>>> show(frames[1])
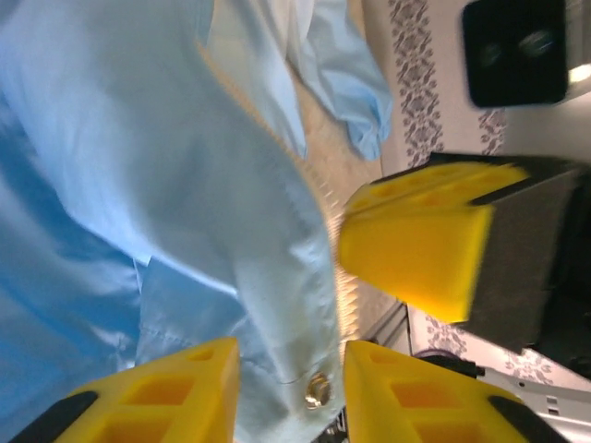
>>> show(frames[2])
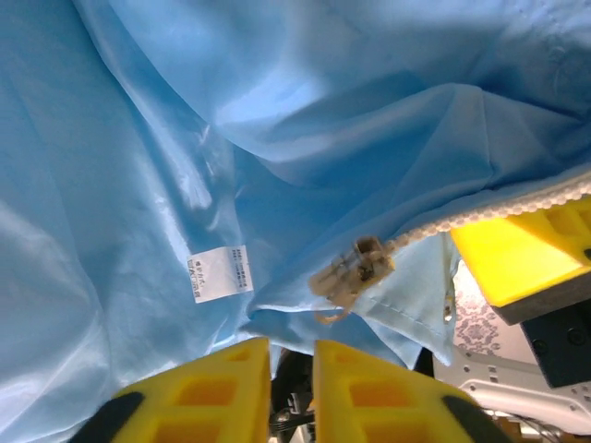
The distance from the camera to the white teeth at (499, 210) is 9.2 cm.
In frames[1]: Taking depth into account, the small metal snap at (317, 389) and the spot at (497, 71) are 13.3 cm apart.
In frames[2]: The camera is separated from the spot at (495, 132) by 10.4 cm.
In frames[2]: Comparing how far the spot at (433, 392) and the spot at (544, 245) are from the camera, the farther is the spot at (544, 245).
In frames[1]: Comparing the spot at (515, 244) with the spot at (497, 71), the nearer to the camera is the spot at (515, 244).
